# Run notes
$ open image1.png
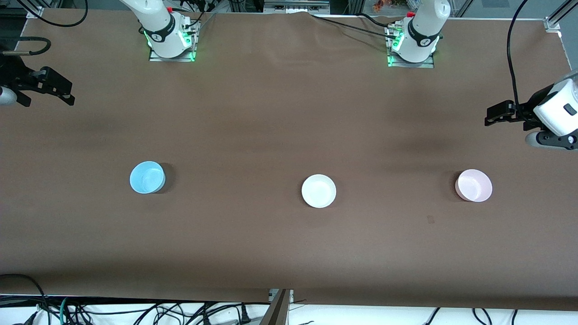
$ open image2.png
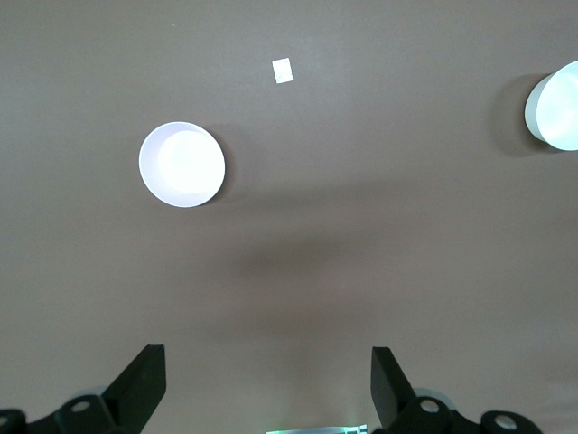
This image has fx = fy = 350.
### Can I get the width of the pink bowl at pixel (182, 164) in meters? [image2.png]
0.123 m

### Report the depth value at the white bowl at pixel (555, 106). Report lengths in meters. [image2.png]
0.470 m

